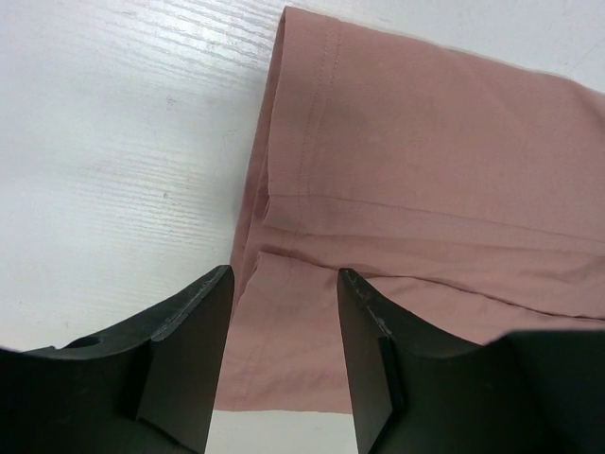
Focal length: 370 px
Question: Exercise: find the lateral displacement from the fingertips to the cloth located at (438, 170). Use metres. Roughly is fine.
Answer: Right 0.08 metres

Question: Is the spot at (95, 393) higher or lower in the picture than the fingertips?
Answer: Lower

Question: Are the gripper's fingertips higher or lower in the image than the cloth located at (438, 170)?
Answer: Lower

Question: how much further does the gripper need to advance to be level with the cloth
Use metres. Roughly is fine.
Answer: 0.08 metres

